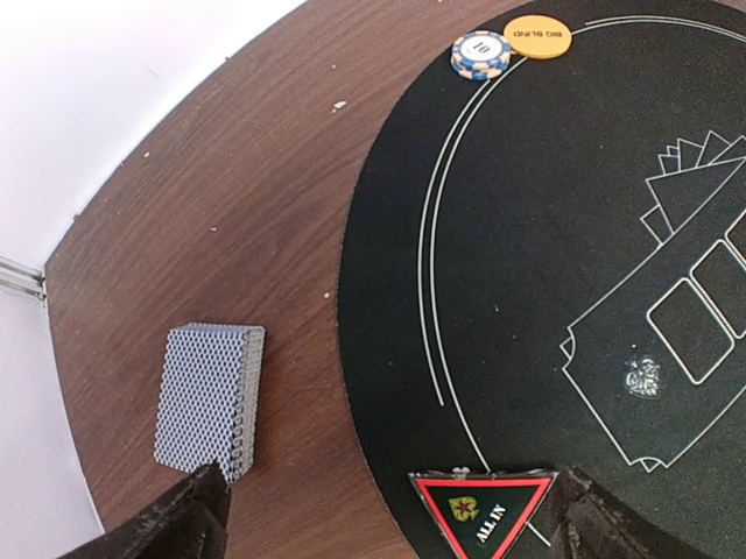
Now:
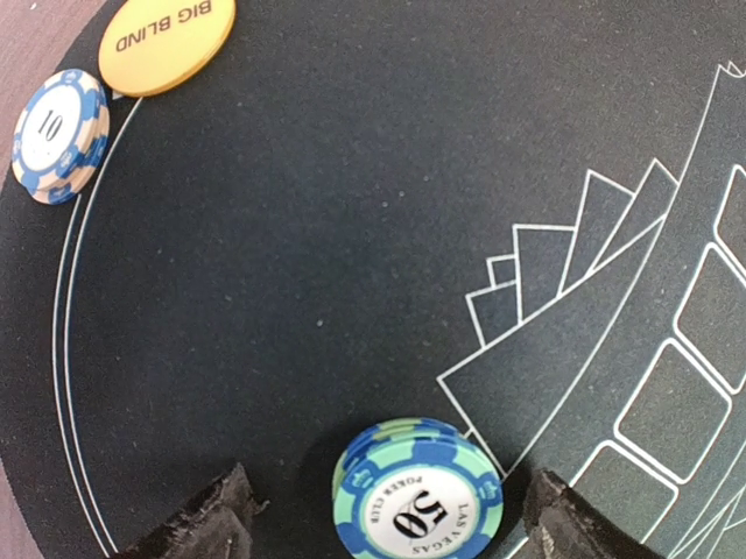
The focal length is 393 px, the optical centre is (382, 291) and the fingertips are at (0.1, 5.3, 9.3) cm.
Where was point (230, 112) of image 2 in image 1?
[569, 74]
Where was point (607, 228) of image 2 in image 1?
[717, 152]
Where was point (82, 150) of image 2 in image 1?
[502, 62]
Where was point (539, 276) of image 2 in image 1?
[687, 158]
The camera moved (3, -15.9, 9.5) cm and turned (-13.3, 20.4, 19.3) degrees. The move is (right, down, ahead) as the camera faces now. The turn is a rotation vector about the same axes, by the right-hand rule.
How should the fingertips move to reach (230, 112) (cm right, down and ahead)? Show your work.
In image 1: (569, 74)
Lens distortion: too large to triangulate
Estimated depth: about 9.3 cm
Right of the camera: about -4.1 cm
Down from the camera: about -4.8 cm
Offset = (right, down, depth) - fingertips = (-4.1, -4.8, 9.3) - (0.1, 5.3, 9.3) = (-4.2, -10.1, 0.0) cm
Would the fingertips close on that exact spot? no
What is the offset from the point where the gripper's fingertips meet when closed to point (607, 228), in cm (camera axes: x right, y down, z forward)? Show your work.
In image 1: (717, 152)
Lens distortion: too large to triangulate
Estimated depth: about 9.4 cm
Right of the camera: about 6.1 cm
Down from the camera: about -1.7 cm
Offset = (right, down, depth) - fingertips = (6.1, -1.7, 9.4) - (0.1, 5.3, 9.3) = (6.0, -7.0, 0.1) cm
Would the fingertips close on that exact spot? no
